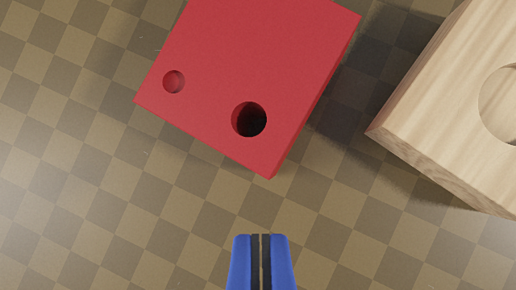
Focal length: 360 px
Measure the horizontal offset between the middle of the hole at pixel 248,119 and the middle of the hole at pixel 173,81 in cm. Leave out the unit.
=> 4
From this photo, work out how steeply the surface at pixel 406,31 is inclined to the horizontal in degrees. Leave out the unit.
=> 0
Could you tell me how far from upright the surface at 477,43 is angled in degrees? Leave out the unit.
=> 90
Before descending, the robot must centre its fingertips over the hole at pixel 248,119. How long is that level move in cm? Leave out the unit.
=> 4
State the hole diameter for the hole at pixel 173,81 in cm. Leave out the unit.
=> 1
